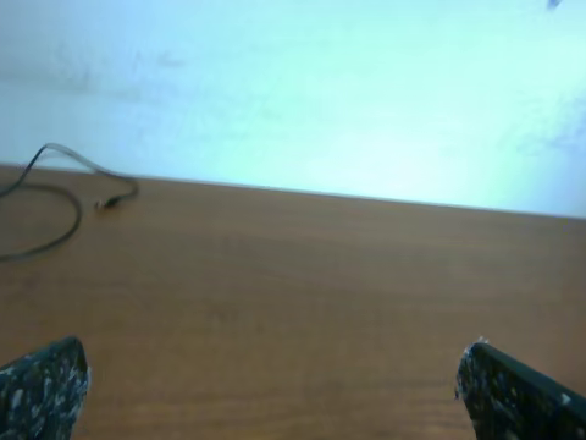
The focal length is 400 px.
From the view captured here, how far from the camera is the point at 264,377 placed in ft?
1.043

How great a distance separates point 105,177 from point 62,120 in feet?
0.313

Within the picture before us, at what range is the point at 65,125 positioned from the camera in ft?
1.796

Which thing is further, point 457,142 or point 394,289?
point 457,142

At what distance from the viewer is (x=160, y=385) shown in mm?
294

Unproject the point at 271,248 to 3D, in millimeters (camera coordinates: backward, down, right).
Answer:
(-486, 35, -27)

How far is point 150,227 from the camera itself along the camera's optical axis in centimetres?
47.7

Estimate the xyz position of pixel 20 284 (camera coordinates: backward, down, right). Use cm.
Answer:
(-35.5, 5.9, -25.1)

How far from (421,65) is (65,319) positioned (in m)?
0.553

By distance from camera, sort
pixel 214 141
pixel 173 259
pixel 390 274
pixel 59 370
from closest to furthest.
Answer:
pixel 59 370, pixel 173 259, pixel 390 274, pixel 214 141

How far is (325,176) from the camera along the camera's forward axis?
2.121 ft

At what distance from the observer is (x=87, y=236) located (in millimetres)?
439

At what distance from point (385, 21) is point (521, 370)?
562 mm

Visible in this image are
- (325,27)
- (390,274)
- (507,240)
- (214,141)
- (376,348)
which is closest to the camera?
(376,348)

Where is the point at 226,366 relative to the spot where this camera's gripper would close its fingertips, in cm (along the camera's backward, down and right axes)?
(-22.6, 8.5, -5.1)

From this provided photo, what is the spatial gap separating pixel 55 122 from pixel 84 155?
57 millimetres

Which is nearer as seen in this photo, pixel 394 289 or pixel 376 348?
pixel 376 348

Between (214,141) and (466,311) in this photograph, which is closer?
(466,311)

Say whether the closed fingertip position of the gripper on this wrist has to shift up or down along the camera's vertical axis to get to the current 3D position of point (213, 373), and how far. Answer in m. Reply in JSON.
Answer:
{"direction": "down", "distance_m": 0.088}

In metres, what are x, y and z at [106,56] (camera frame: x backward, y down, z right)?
(-0.514, -0.215, -0.246)

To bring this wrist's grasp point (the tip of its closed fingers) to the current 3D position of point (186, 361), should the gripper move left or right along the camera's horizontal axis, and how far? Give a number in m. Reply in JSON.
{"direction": "left", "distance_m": 0.083}

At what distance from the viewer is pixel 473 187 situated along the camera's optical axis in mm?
701

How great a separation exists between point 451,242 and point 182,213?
1.265 ft

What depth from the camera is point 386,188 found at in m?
0.676

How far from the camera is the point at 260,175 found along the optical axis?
0.629 meters

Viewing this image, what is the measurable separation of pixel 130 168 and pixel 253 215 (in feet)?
0.682

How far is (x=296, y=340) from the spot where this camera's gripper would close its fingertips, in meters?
0.275
